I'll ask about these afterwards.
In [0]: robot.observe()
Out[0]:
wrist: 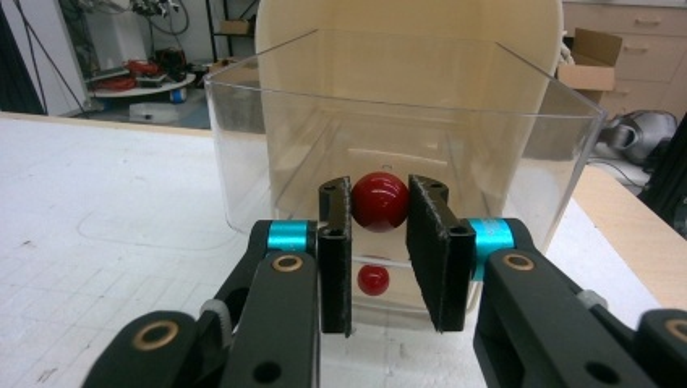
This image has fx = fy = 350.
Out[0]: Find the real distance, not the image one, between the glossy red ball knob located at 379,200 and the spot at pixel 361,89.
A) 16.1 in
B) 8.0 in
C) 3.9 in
B) 8.0 in
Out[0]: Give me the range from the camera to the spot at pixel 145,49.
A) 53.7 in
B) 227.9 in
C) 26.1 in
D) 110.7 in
D) 110.7 in
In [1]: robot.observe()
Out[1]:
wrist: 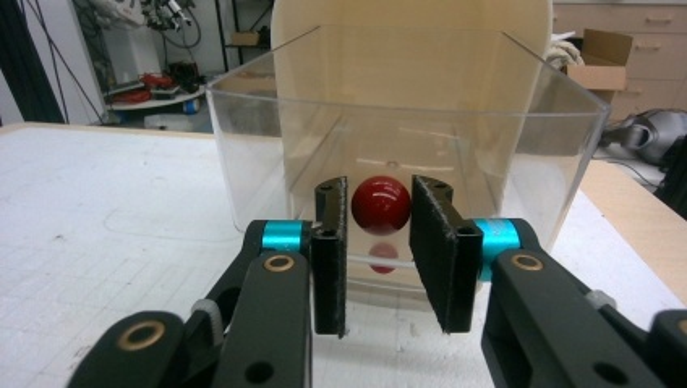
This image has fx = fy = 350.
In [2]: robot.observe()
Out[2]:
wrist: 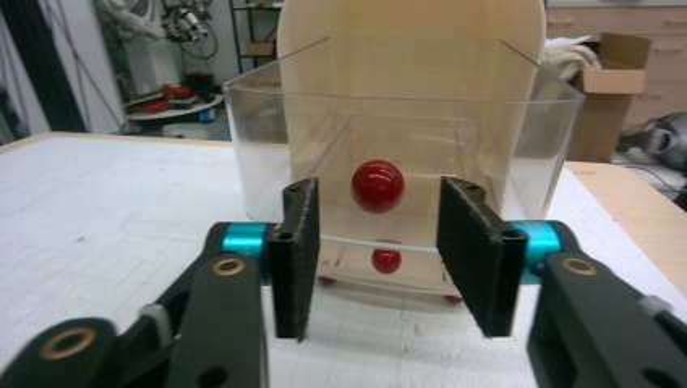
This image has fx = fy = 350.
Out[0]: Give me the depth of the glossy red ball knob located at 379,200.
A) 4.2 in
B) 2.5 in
A) 4.2 in
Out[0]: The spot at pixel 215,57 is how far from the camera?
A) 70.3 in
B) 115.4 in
B) 115.4 in
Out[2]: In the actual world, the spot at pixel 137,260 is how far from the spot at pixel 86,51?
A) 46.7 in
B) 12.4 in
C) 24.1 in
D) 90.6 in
D) 90.6 in
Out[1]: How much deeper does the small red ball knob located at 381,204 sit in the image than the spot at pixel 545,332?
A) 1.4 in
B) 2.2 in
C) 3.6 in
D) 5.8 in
B) 2.2 in
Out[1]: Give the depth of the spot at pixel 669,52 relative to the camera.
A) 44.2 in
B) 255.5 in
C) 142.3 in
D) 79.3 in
D) 79.3 in
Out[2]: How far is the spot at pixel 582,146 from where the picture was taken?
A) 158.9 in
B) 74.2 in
B) 74.2 in
